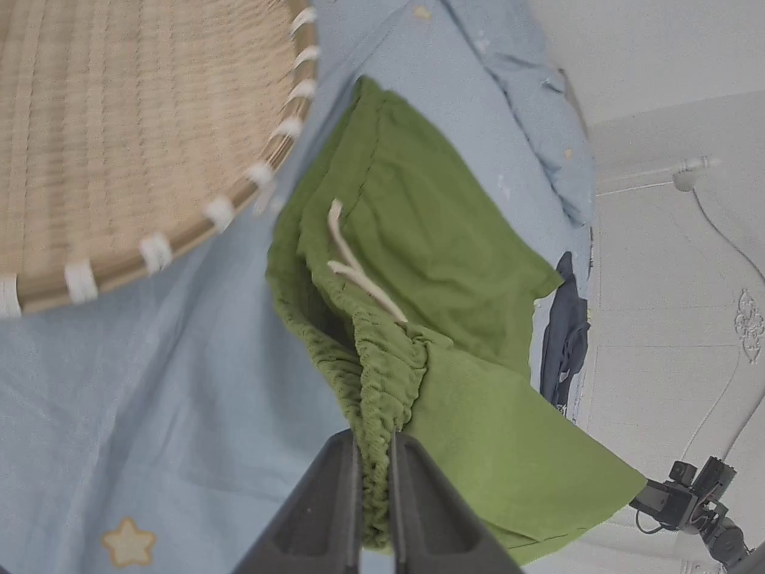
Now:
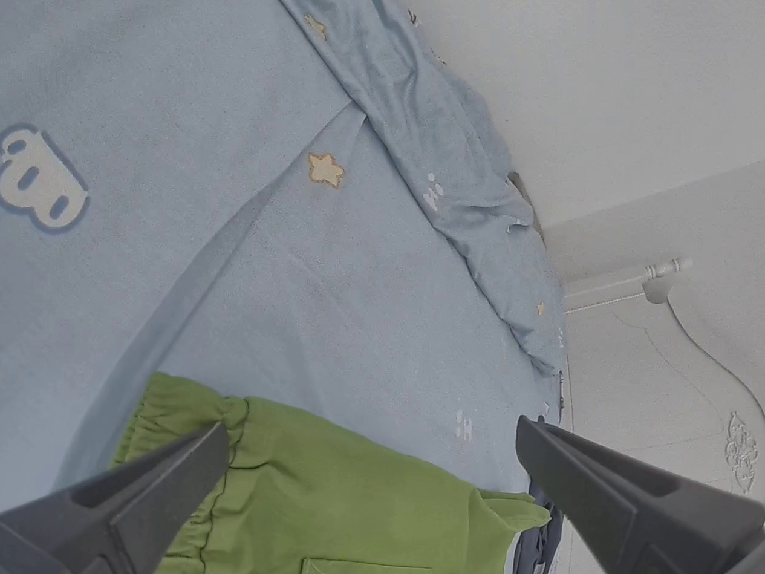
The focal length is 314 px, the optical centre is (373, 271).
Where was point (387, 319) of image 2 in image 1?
[456, 93]
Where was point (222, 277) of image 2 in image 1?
[386, 37]
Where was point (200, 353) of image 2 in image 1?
[382, 59]
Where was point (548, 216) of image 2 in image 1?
[594, 113]
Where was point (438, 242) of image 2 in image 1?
[486, 75]
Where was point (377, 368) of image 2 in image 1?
[452, 111]
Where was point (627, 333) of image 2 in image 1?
[654, 213]
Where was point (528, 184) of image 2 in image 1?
[574, 80]
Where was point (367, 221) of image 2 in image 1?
[443, 43]
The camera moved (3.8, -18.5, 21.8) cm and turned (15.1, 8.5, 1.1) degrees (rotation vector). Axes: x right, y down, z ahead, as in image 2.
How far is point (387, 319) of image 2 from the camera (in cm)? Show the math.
Same point in image 1: (456, 93)
Lens distortion: too large to triangulate
Depth ~ 26.3 cm
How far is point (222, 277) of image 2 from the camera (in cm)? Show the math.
Same point in image 1: (386, 37)
Lens distortion: too large to triangulate
Depth ~ 15.4 cm
